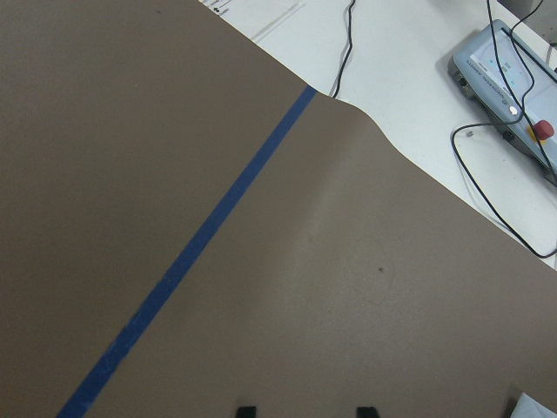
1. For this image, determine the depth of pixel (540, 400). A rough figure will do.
0.31 m.
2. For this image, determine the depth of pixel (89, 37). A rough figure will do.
0.29 m.
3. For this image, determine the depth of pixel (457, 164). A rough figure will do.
0.56 m.
